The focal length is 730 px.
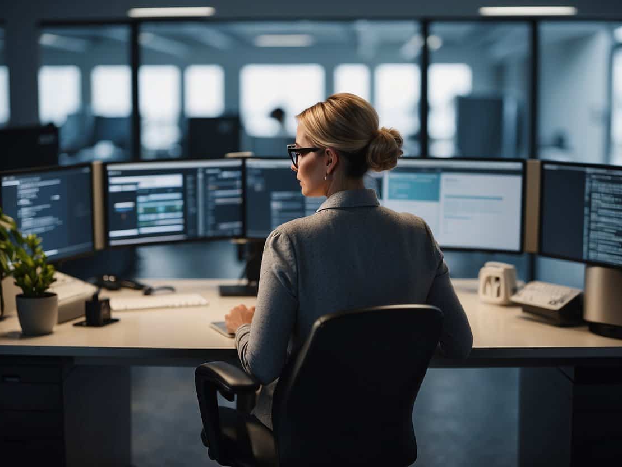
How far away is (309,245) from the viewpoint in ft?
5.67

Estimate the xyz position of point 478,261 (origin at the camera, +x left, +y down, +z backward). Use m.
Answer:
(-1.33, 0.22, -5.82)

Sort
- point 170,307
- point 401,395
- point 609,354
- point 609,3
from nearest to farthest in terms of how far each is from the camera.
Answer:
point 401,395
point 609,354
point 170,307
point 609,3

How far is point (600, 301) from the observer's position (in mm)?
2363

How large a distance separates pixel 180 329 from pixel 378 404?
920 mm

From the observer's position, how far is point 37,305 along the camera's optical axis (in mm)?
2307

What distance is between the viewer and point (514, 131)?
227 inches

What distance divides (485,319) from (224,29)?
3859mm

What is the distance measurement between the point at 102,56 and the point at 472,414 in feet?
13.0

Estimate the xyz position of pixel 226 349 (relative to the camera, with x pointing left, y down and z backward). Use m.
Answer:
(0.25, 0.35, -2.20)

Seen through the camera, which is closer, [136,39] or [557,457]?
[557,457]

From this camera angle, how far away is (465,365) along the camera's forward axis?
232 cm

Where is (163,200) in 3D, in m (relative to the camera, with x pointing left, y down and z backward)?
(0.60, -0.13, -2.98)

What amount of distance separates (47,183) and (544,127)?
13.8 feet

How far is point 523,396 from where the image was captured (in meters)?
3.04

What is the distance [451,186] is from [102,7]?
384 centimetres

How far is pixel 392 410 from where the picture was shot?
5.80 feet

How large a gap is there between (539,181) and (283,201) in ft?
3.32

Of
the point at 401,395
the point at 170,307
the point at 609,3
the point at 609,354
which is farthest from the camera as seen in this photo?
the point at 609,3

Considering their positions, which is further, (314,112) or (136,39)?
(136,39)

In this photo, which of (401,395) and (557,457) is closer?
(401,395)

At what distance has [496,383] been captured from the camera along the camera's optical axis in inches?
169

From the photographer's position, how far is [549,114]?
5.75m
